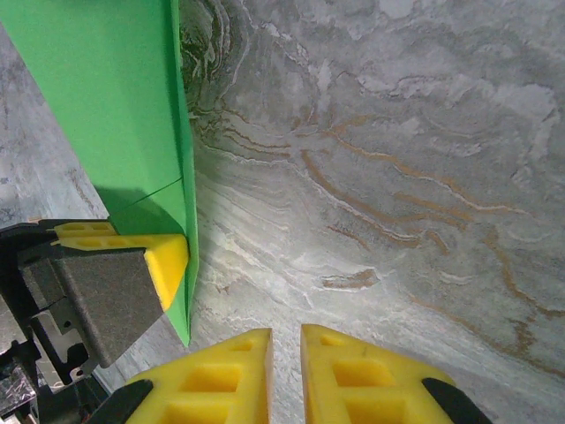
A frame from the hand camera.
1. Can you tell if the spot at pixel x=517, y=57 is more than 4 centimetres away from the camera? Answer yes or no.
Yes
2. What is the direct line distance between the paper plane at x=107, y=98 and the spot at pixel x=395, y=211 (cm)?
The direct distance between the paper plane at x=107, y=98 and the spot at pixel x=395, y=211 works out to 12.3 centimetres.
3. Which of the paper plane at x=107, y=98 and the spot at pixel x=335, y=149 is at the greater distance from the camera?
Of the two, the paper plane at x=107, y=98 and the spot at pixel x=335, y=149, the farther is the paper plane at x=107, y=98.
4. How far back from the lens is the spot at pixel x=395, y=211 (cm)?
The estimated depth of the spot at pixel x=395, y=211 from the camera is 10.7 centimetres.
5. distance from camera to the spot at pixel x=290, y=262 (cm)?
Along the camera's viewing axis, the spot at pixel x=290, y=262 is 14.3 centimetres out.
6. From the camera, how far is the spot at pixel x=312, y=29 (cm)?
The depth of the spot at pixel x=312, y=29 is 11.8 centimetres.
7. What's the camera depth reading for the spot at pixel x=132, y=110 (cm)?
From where the picture was taken, the spot at pixel x=132, y=110 is about 14.7 centimetres away.
